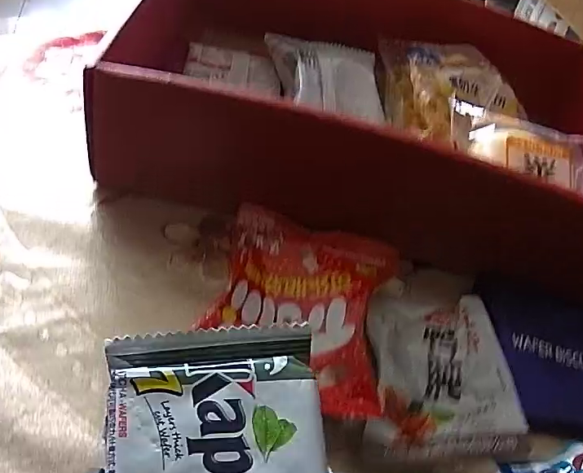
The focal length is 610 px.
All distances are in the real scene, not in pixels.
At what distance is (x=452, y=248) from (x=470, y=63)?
0.454 ft

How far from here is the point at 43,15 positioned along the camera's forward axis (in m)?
0.91

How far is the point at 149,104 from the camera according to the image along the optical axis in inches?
9.47

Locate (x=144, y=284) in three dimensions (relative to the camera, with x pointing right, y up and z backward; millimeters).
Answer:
(-61, -20, -249)

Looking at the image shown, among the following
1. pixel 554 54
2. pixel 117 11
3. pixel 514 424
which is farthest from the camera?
pixel 117 11

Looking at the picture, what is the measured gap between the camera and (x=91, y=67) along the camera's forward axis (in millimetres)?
231

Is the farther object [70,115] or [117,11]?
[117,11]

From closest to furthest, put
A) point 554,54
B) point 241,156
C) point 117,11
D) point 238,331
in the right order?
point 238,331 < point 241,156 < point 554,54 < point 117,11

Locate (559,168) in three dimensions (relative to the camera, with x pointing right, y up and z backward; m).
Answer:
(0.134, 0.038, -0.282)

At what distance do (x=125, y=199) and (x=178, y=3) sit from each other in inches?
5.39

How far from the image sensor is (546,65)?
381mm

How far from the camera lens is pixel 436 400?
9.01 inches

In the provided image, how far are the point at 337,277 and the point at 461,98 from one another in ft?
0.50

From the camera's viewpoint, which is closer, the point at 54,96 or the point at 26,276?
the point at 26,276

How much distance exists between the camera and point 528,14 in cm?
88.1

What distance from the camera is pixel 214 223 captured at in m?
0.28

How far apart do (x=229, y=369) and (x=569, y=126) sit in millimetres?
329

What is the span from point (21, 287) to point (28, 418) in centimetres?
6.1

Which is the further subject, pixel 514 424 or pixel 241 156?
pixel 241 156

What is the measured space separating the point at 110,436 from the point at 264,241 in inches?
5.22

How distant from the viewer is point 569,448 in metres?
0.24

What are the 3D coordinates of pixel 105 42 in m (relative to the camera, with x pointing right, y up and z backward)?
(-0.076, 0.086, -0.243)

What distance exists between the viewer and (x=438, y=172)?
9.72 inches
